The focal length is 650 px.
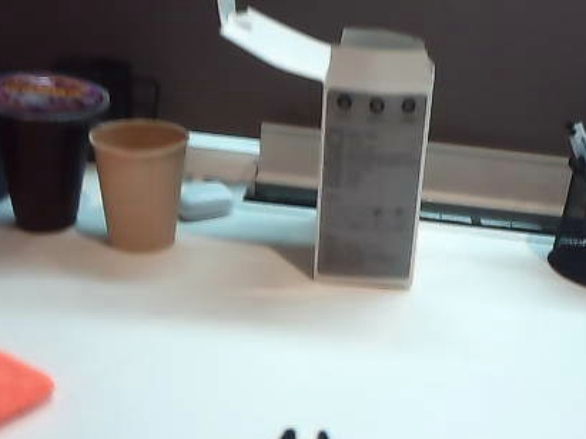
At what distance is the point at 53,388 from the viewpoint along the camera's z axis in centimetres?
38.8

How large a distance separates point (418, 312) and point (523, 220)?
0.233m

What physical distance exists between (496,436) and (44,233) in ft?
1.291

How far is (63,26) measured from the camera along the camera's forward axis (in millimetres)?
728

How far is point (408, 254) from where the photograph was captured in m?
0.505

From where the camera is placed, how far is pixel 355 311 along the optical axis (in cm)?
48.5

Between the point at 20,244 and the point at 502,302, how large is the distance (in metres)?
0.387

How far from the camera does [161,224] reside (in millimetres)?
542

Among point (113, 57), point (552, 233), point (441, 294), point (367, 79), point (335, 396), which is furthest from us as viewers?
point (113, 57)

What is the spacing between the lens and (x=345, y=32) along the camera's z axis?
0.536m

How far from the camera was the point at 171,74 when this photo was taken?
2.413ft

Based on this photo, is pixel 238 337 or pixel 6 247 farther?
pixel 6 247

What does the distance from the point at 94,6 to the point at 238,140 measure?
8.09 inches

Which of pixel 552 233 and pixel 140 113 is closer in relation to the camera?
pixel 552 233

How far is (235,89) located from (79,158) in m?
0.235

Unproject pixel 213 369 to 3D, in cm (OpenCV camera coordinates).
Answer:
(-4.9, 9.4, 41.7)

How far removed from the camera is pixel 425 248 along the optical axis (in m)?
0.581

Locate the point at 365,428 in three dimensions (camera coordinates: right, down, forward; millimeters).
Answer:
(42, 120, 376)

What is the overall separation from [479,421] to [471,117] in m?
0.410

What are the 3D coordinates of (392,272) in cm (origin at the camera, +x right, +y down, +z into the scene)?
(8.0, 4.3, 51.3)

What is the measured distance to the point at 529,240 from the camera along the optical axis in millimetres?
612

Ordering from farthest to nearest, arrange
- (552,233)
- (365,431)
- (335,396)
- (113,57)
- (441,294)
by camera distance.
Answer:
(113,57)
(552,233)
(441,294)
(335,396)
(365,431)

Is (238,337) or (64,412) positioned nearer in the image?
(64,412)
